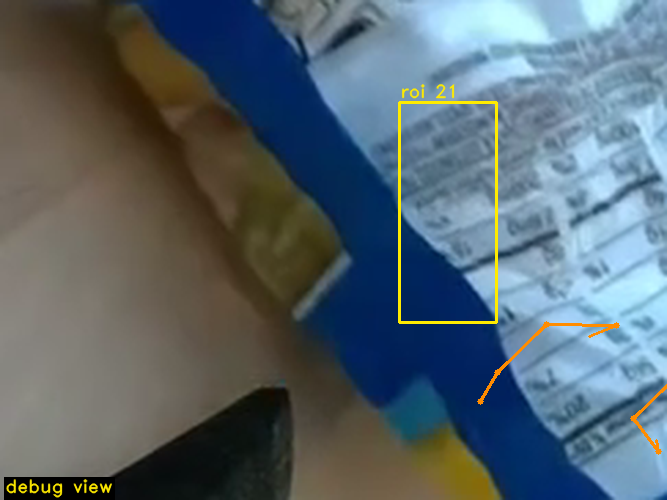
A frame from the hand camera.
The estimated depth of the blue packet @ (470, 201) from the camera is 3.8 inches.
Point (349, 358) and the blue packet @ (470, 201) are 0.9 inches apart.
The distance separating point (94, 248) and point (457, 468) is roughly 2.1 inches.
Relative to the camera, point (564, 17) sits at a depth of 4.2 inches.
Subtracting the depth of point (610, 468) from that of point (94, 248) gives 1.0 inches.
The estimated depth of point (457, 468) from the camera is 3.9 inches.
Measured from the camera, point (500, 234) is 3.8 inches away.
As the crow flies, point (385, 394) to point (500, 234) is 0.9 inches.
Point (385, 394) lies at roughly 4.0 inches from the camera.
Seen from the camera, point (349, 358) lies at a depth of 4.1 inches.
